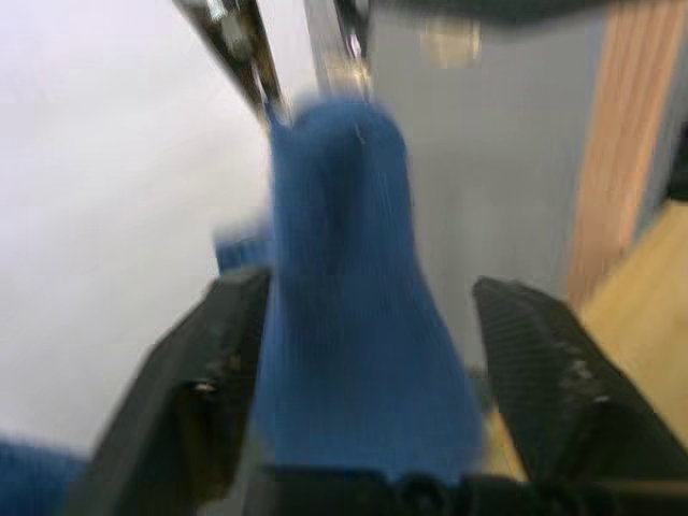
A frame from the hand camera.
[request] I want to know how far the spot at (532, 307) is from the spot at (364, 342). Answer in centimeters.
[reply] I get 4.3 cm.
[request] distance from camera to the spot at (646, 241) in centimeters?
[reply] Depth: 36.2 cm.
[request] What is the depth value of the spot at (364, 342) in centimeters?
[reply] Approximately 10.9 cm.
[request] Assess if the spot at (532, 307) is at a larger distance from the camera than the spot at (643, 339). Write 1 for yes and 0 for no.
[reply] 0
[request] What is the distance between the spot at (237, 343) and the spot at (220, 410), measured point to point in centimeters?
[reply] They're about 1.1 cm apart.
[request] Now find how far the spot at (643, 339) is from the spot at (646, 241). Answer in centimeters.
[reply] The distance is about 13.3 cm.
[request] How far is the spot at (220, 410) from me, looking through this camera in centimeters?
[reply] Roughly 6.7 cm.
